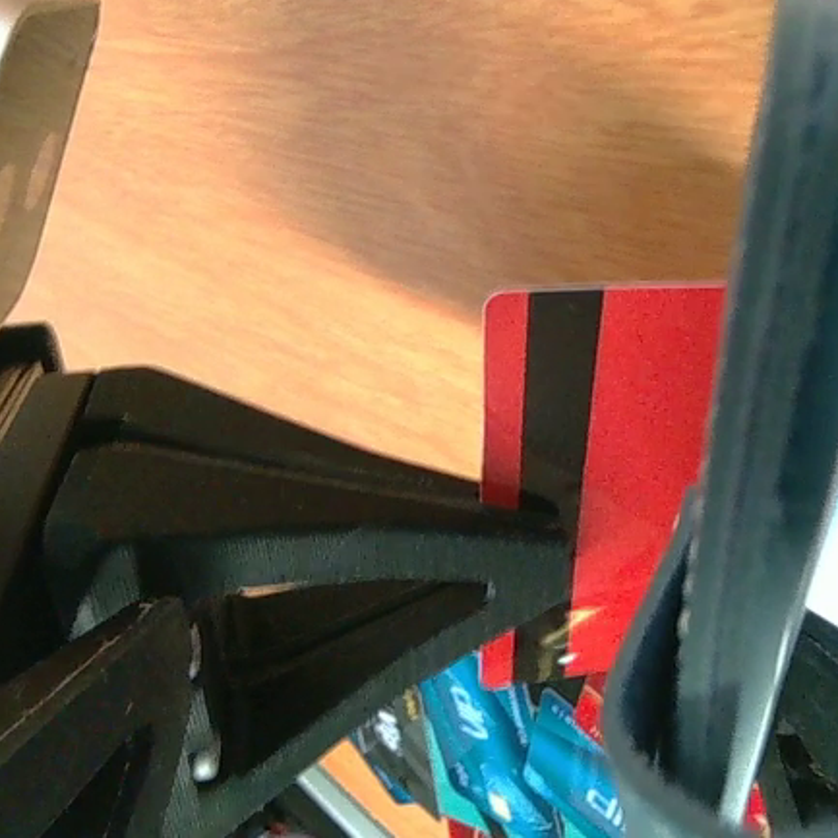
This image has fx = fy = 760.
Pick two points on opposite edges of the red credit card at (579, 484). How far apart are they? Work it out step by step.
Physical span ≈ 3.6 cm
Edge pixels: (482, 483), (685, 487)
Apparent span = √((685 − 482)² + (487 − 483)²) = 203 px
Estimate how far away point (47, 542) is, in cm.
9.1
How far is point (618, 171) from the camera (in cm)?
13.0
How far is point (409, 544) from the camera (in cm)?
11.5
